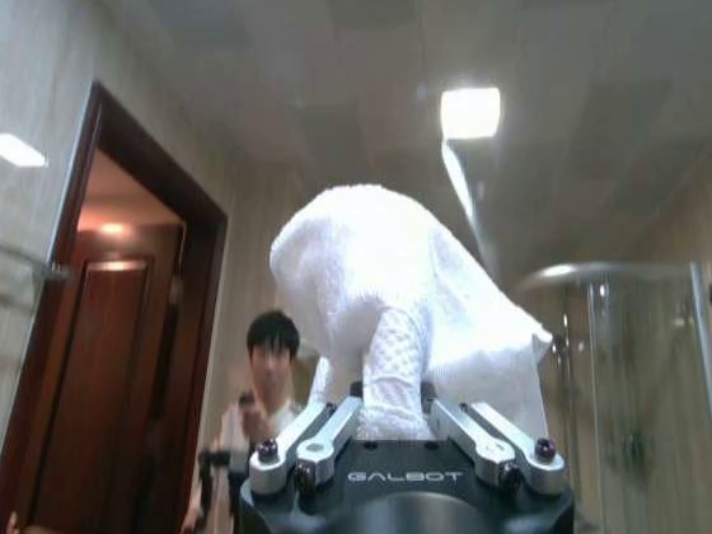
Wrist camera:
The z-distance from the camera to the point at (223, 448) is 153.0 cm.
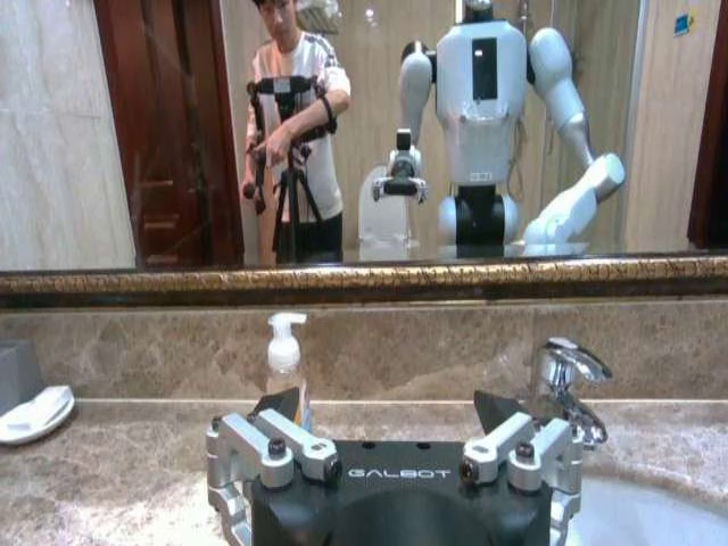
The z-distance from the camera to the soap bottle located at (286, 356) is 49.1 cm.
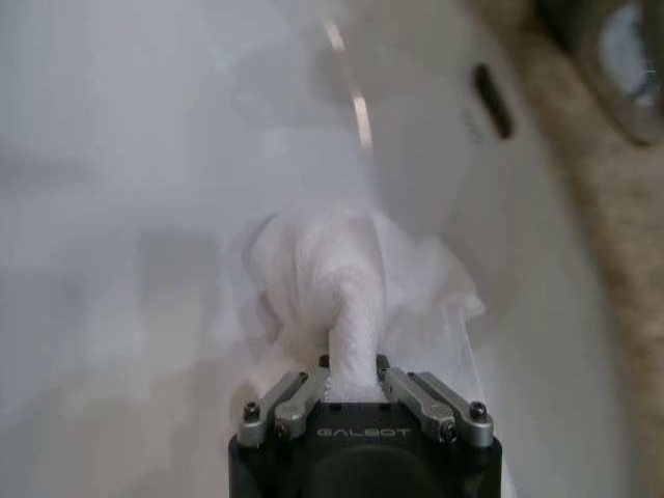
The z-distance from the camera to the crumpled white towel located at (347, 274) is 19.0 cm.
